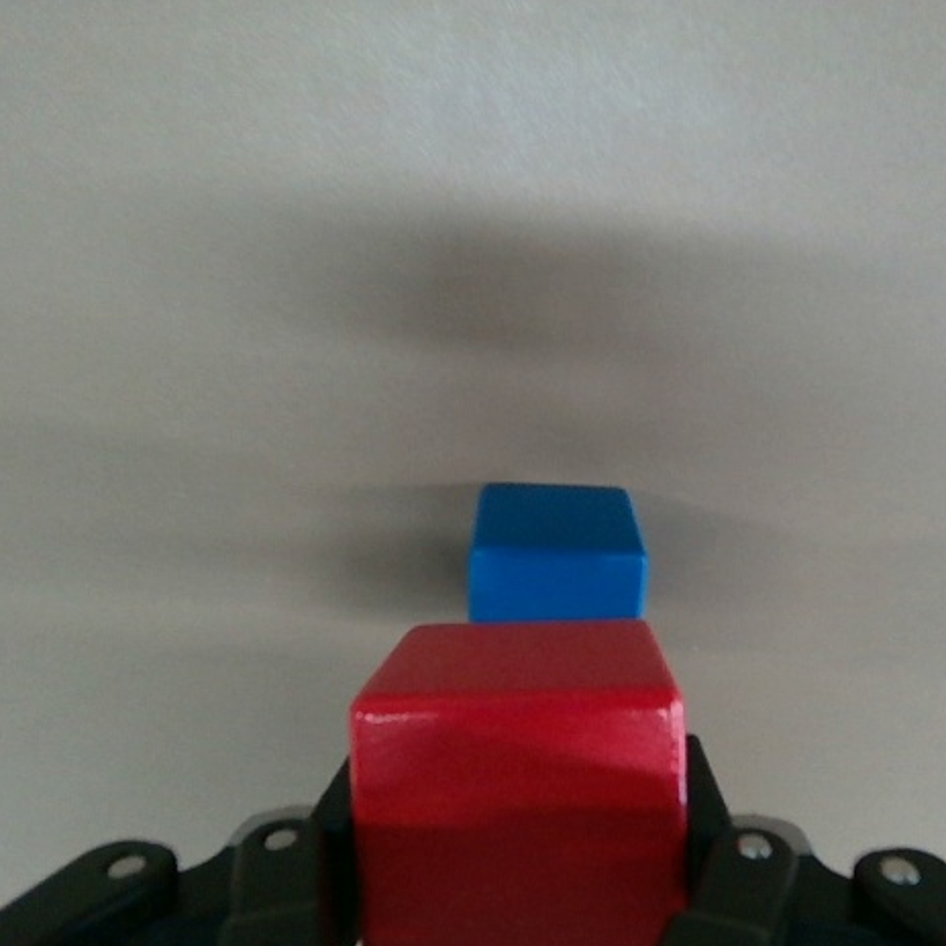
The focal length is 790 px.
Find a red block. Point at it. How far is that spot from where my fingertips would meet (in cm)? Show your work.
Where the fingertips would meet: pixel (538, 771), depth ≈ 16.4 cm
Red block: pixel (518, 747), depth ≈ 12.2 cm
Forward = object depth − fingertip depth = 12.2 − 16.4 = -4.2 cm
Right of the fingertips ≈ 0.0 cm
Down from the fingertips ≈ -1.9 cm
Straight-line distance = √(forward² + right² + down²) = √((-4.2)² + 0.0² + (-1.9)²) = 4.6 cm
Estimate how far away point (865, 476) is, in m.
0.266
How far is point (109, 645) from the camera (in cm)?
27.0
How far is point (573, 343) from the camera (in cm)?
24.3
